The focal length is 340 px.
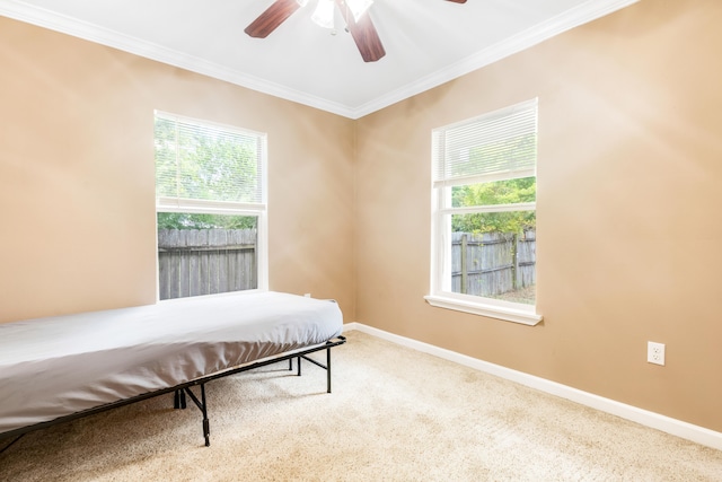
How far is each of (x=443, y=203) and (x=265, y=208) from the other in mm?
1702

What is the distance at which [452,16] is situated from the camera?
2230mm

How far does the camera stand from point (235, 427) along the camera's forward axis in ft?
6.47

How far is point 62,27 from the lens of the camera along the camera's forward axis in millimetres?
2252

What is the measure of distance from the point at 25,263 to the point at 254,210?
5.26 ft

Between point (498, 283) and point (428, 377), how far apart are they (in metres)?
0.96

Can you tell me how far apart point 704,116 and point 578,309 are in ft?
4.18

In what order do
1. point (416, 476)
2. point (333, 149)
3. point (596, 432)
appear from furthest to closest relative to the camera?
point (333, 149) > point (596, 432) > point (416, 476)

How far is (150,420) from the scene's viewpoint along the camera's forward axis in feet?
6.67

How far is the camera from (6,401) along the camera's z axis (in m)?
1.31

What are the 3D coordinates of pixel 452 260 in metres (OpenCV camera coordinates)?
(0.86, 0.18, 3.16)

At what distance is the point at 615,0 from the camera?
6.72 ft

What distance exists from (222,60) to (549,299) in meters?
3.17

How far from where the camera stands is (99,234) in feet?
7.88

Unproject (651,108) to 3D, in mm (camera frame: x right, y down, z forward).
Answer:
(1687, -767, 1956)

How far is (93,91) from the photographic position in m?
2.37

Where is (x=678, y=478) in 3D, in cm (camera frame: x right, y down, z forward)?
(147, 110, 156)

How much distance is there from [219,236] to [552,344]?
2832 millimetres

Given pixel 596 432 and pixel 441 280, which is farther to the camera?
pixel 441 280

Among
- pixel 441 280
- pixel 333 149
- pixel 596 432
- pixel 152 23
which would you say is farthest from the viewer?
pixel 333 149

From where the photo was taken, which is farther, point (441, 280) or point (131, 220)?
point (441, 280)

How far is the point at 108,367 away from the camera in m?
1.52

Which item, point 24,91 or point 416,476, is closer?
point 416,476
